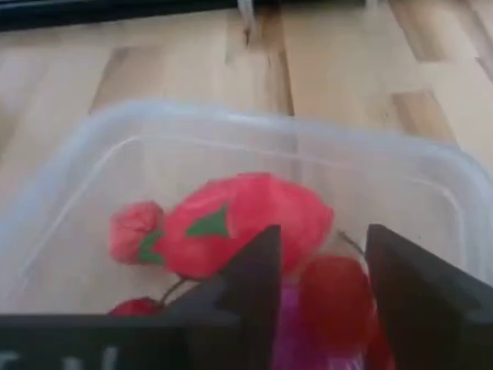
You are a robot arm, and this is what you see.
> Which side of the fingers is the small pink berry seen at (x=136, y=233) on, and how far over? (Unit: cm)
8.1 to the left
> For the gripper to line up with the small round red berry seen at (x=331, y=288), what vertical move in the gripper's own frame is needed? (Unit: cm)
1.5 down
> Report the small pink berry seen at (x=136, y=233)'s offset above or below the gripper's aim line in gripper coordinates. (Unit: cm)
2.3 down
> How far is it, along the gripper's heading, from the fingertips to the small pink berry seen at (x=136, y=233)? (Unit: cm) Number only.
4.2
